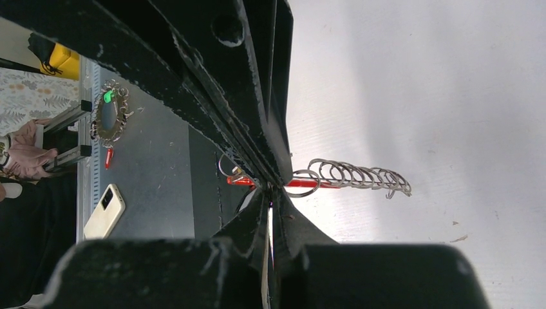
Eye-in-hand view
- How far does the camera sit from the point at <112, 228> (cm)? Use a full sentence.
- The estimated depth of the point at <112, 228> from the camera is 63.4 cm.
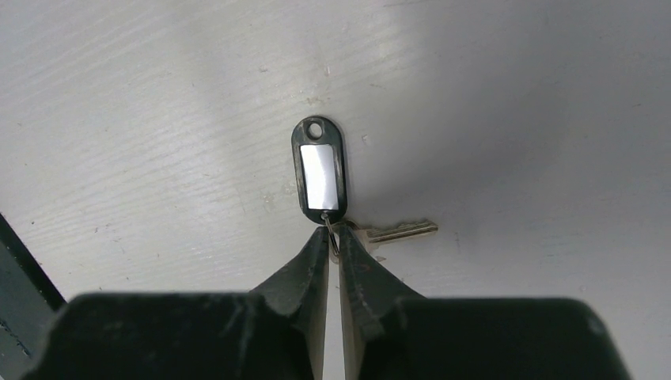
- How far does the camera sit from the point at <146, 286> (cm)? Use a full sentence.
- The estimated depth of the point at <146, 286> from the camera is 21.3 cm.
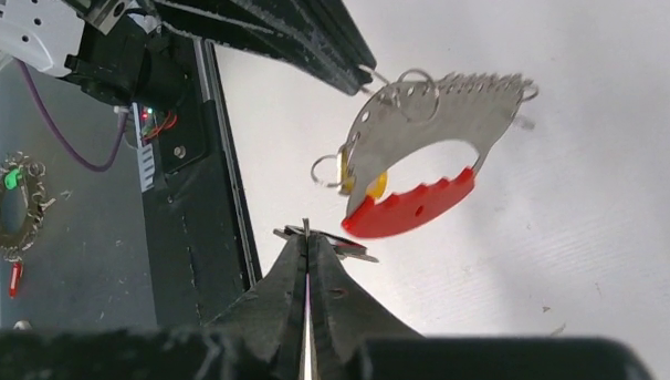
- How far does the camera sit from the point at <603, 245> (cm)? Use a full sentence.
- The estimated depth of the point at <603, 245> from the camera is 33.3 cm.
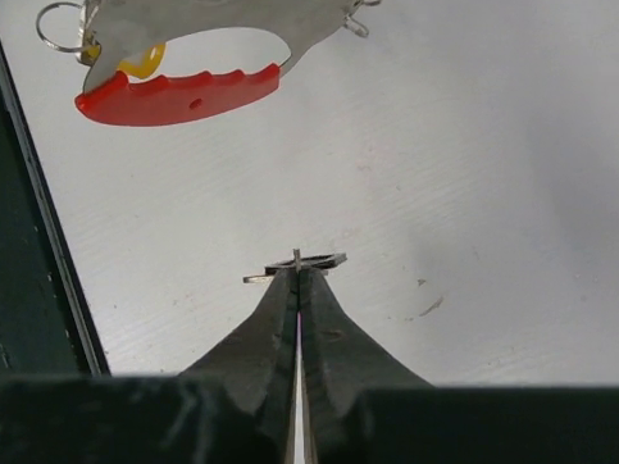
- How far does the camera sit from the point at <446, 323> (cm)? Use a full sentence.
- The estimated depth of the point at <446, 323> from the camera is 33.3 cm.
